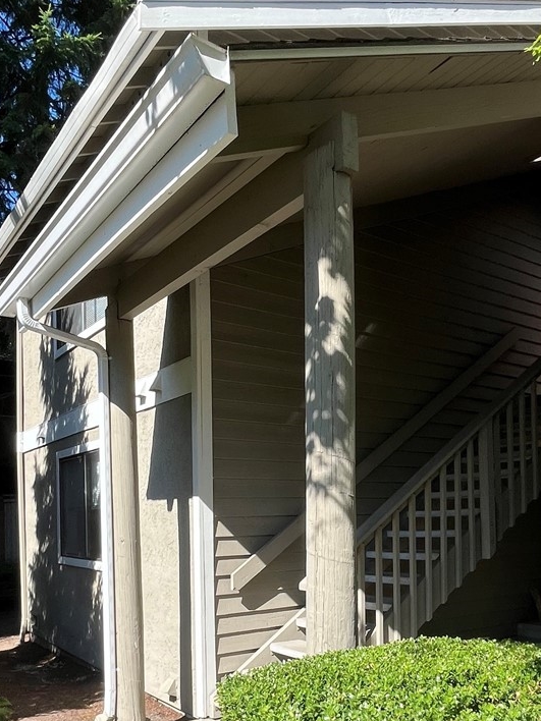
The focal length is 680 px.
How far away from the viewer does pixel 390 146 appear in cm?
489

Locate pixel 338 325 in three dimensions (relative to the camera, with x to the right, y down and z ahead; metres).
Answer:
(0.34, -0.13, 3.48)

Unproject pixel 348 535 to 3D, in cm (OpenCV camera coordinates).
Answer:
(39, 89, 328)

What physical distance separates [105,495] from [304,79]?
3.52m

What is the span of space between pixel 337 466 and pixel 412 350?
13.0 ft

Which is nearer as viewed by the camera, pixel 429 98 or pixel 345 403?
pixel 345 403

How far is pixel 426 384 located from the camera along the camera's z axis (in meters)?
7.12

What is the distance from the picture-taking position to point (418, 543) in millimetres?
5809

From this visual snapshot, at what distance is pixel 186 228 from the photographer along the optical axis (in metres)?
5.07

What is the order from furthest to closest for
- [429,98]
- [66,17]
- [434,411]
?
[66,17], [434,411], [429,98]

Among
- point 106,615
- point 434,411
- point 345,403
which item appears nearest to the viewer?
point 345,403

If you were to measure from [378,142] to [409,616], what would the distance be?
10.5 ft

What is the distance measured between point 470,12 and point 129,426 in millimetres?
3451

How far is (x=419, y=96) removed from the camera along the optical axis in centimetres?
407

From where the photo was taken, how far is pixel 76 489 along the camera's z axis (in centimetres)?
845

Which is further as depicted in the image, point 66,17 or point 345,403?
point 66,17

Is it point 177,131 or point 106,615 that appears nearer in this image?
point 177,131

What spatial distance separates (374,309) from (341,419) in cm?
362

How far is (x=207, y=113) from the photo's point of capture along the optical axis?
3.33 metres

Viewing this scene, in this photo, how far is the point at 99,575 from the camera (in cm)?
757

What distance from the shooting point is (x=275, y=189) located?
420cm

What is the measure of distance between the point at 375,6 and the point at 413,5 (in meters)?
0.22

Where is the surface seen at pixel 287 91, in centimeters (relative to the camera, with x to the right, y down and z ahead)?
(9, -120, 368)
